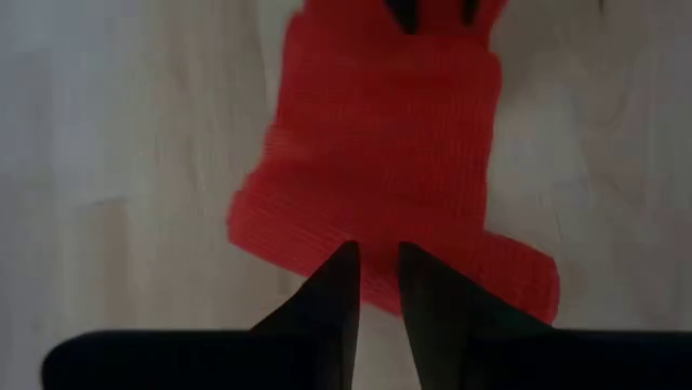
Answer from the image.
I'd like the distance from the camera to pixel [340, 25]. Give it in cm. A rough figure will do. Roughly 15 cm.
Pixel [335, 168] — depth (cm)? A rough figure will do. Roughly 13 cm.
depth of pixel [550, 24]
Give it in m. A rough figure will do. Roughly 0.15 m.
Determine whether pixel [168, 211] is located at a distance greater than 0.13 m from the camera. Yes.
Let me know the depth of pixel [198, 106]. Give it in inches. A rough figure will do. Roughly 7 in.
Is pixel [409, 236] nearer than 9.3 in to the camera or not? Yes.
